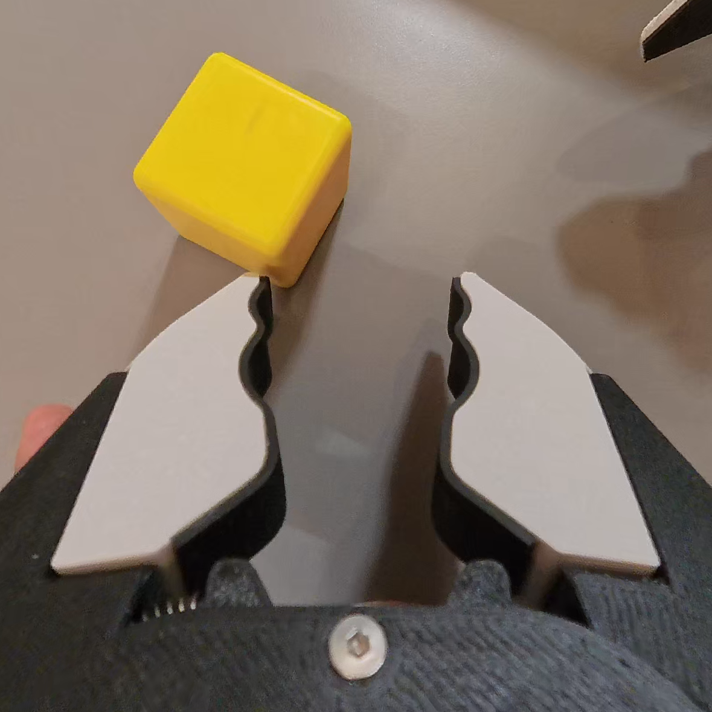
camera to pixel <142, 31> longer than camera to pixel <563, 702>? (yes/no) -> Yes
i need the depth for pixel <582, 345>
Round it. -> 0.16 m
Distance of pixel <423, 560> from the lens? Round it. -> 0.15 m
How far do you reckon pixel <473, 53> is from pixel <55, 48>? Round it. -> 0.15 m
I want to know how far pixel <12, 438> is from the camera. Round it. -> 0.15 m
